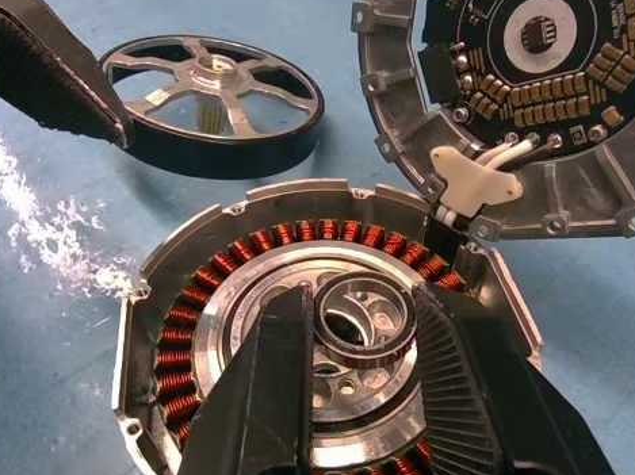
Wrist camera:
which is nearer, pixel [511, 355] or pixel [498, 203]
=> pixel [511, 355]
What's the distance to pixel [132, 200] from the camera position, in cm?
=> 20.2 centimeters
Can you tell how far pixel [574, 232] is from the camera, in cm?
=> 12.5 centimeters
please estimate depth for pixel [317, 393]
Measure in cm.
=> 11.9 centimeters
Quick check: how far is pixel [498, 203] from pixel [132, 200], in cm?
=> 13.5 centimeters
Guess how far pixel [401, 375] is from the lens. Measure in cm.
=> 12.1 centimeters
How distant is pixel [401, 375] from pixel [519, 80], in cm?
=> 7.5 centimeters
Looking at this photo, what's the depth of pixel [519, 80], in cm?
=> 12.8 centimeters
